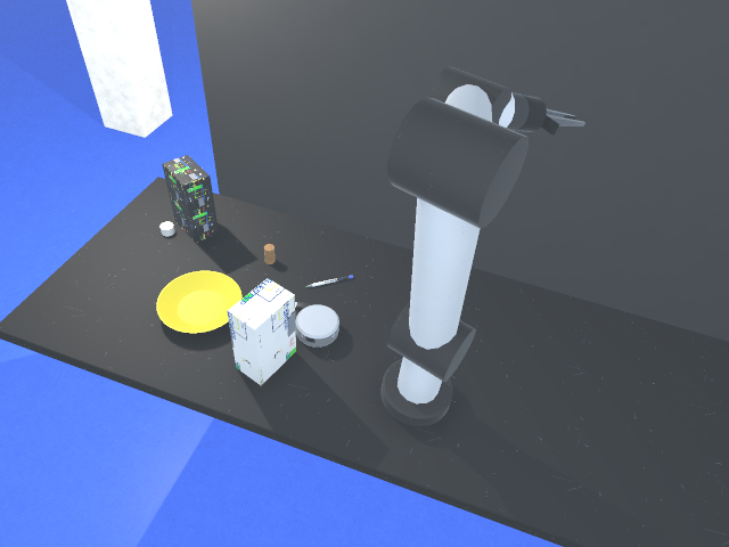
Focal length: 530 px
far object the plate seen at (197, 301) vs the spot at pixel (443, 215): the plate seen at (197, 301)
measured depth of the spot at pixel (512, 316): 112.1 cm
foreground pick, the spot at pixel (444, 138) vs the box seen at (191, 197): the spot at pixel (444, 138)
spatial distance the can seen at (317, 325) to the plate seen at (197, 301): 25.9 cm
